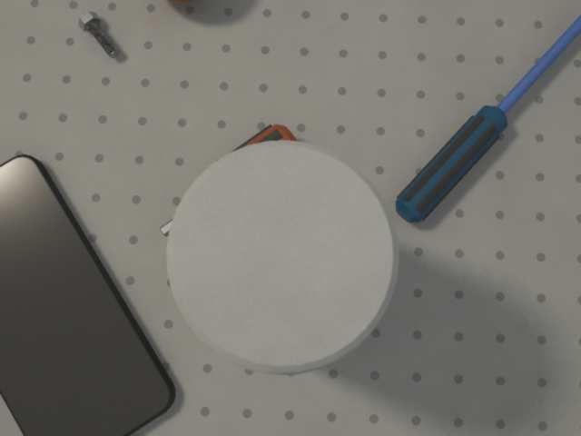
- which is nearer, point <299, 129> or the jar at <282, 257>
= jar at <282, 257>
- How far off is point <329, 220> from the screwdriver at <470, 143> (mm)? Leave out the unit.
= 154
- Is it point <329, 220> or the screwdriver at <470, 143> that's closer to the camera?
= point <329, 220>
